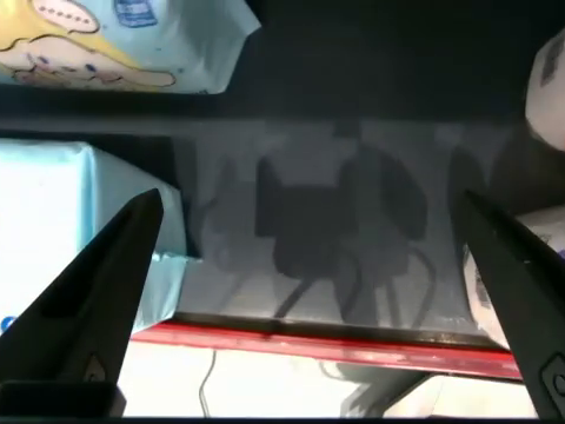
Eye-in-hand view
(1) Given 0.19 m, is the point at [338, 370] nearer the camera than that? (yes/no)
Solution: no
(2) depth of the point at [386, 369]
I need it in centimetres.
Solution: 23.7
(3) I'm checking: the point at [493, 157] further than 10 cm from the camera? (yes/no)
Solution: yes
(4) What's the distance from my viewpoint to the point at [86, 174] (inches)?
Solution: 6.4
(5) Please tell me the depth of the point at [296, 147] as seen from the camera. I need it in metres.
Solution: 0.254
